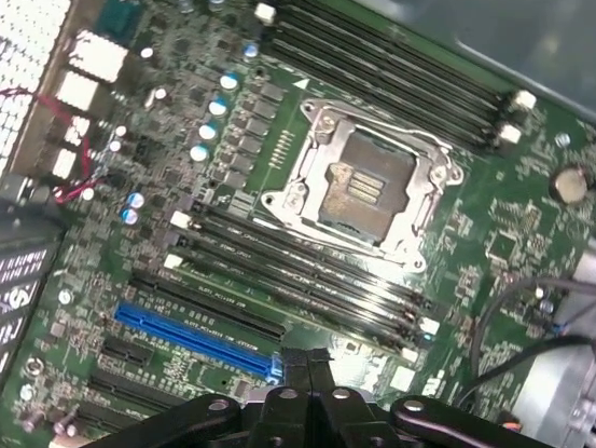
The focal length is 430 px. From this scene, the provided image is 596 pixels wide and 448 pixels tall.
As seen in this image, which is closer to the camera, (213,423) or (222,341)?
(213,423)

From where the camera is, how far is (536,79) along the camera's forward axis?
0.243 metres

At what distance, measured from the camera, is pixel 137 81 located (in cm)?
22.9

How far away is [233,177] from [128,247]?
0.070 metres

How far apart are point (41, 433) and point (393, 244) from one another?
227 millimetres

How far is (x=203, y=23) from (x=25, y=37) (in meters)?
0.093

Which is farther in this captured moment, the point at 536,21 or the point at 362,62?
the point at 362,62

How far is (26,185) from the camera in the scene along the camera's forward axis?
0.657 feet

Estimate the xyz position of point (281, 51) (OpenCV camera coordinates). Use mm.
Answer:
(-9, -94, 233)

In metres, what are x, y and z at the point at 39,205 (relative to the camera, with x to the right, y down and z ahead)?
(-0.133, -0.009, 0.215)

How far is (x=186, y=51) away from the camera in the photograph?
0.231 m

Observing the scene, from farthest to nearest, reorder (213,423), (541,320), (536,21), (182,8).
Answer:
(541,320), (182,8), (536,21), (213,423)

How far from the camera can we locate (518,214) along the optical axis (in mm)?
256

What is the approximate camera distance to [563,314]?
261 mm

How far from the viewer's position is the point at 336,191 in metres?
0.240

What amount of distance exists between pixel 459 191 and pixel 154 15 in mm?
197

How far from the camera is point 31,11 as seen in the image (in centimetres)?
16.5

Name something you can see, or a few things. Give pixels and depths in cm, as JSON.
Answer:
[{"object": "motherboard", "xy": [484, 225], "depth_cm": 25.4}, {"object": "empty processor socket", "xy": [361, 186], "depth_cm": 24.2}]
